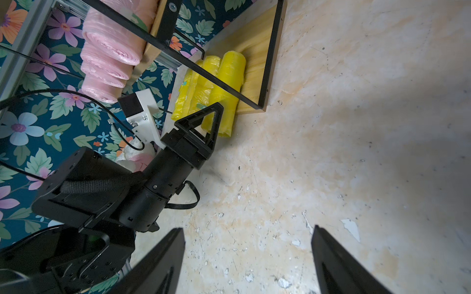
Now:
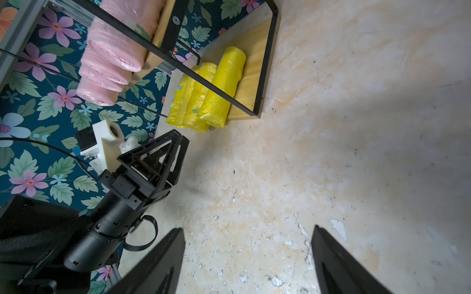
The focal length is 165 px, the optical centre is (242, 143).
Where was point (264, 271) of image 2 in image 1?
[270, 271]
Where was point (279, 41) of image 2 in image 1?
[285, 29]
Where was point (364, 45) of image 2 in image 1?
[380, 26]
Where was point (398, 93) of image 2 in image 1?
[420, 78]
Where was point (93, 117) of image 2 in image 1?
[103, 116]
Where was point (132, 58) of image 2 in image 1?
[129, 50]
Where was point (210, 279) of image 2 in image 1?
[215, 277]
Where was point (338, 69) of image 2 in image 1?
[350, 54]
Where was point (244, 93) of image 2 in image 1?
[249, 86]
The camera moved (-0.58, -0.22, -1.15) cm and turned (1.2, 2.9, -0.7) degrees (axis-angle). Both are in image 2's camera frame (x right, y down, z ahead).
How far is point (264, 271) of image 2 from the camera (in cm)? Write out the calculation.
Same point in image 1: (270, 271)
Lens distortion: small, but non-square pixels can throw off triangulation
Depth ≈ 21.6 cm
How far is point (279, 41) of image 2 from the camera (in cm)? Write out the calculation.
Same point in image 1: (285, 29)
Lens distortion: small, but non-square pixels can throw off triangulation
Depth ≈ 31.1 cm
